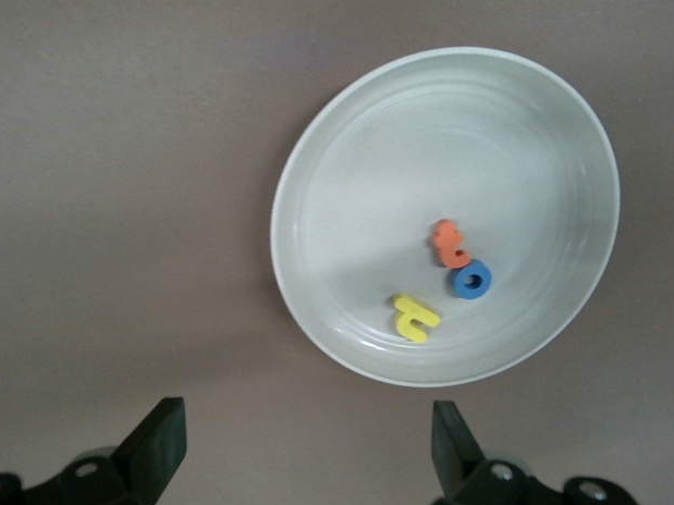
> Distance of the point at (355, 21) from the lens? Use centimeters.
21.9
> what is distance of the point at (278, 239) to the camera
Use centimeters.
23.1
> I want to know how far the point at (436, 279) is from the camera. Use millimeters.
268
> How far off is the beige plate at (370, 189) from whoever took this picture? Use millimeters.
246
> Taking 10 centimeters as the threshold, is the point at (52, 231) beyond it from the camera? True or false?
True.
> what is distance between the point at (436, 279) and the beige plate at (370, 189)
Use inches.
2.8
